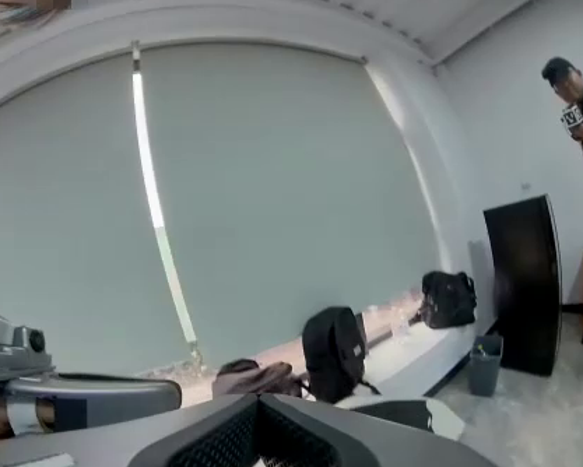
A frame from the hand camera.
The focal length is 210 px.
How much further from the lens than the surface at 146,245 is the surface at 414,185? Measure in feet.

About 2.5 ft.

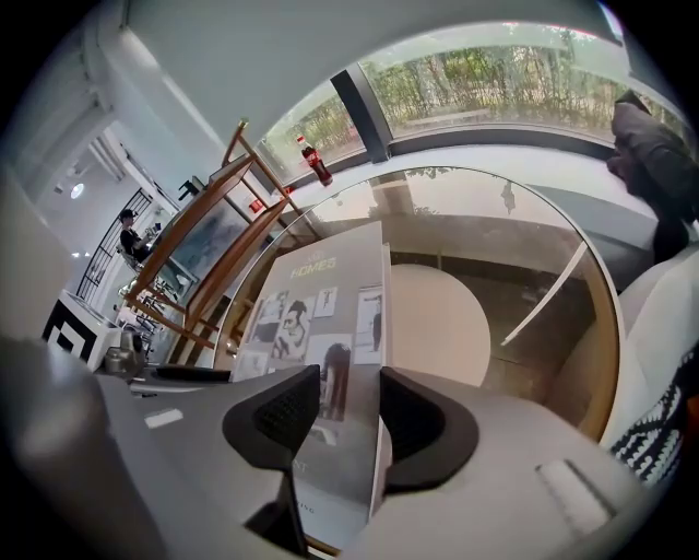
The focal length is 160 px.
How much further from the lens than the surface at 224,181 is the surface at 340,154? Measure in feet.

About 1.1 ft.

